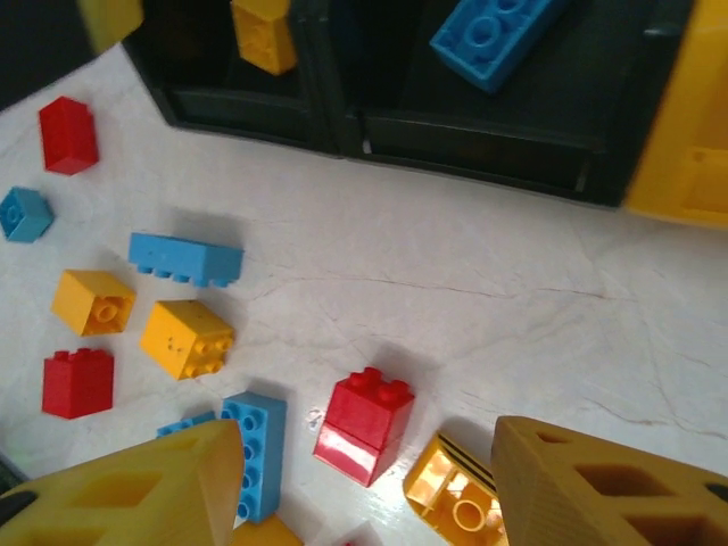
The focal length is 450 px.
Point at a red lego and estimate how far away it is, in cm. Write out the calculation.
Pixel: (80, 378)
Edges: (77, 350), (77, 416)
Apparent size = 416 - 350 = 66 px
True size: about 4.4 cm
Distance = focal length * true size / apparent size = 450 * 4.4 / 66 = 30.0 cm
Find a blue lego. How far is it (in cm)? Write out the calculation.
Pixel: (258, 414)
Edges: (246, 518), (254, 393)
Apparent size = sqrt((254 - 246)^2 + (518 - 393)^2) = 125 px
True size: about 6.7 cm
Distance = focal length * true size / apparent size = 450 * 6.7 / 125 = 24.1 cm
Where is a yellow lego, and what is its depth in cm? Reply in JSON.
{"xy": [92, 300], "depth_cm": 28.8}
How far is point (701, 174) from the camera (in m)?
0.14
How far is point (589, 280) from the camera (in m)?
0.19
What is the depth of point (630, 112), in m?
0.13
